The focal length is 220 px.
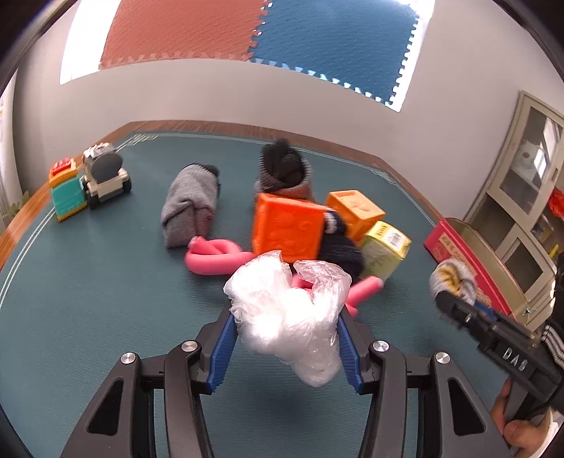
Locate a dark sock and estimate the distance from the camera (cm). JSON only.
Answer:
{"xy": [343, 246], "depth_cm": 18.7}

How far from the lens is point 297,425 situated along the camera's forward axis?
11.0 centimetres

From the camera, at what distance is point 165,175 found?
0.945ft

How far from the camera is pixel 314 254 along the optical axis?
19.2 centimetres

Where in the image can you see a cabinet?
(521, 183)

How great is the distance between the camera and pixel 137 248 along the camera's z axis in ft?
0.593

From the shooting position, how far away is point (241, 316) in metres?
0.100

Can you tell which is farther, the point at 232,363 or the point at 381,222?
the point at 381,222

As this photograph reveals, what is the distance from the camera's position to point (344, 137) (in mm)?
725

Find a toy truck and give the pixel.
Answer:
(104,174)

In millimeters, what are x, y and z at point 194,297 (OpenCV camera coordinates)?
(-75, 40, 165)

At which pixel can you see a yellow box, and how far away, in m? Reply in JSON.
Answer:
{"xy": [384, 250], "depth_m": 0.196}

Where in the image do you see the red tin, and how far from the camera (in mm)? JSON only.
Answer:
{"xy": [469, 254], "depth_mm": 245}

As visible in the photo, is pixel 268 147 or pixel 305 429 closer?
pixel 305 429

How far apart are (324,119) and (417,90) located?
0.446 m

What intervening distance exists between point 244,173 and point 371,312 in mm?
286

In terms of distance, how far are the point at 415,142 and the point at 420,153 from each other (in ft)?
0.227

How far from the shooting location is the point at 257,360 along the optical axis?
141mm

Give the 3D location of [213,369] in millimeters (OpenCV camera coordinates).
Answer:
(-26, 44, 66)

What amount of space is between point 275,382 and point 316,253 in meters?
0.114

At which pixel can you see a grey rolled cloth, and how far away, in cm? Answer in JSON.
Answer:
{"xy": [188, 204], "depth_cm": 17.8}

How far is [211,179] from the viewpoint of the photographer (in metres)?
0.227

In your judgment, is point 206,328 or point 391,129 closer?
point 206,328
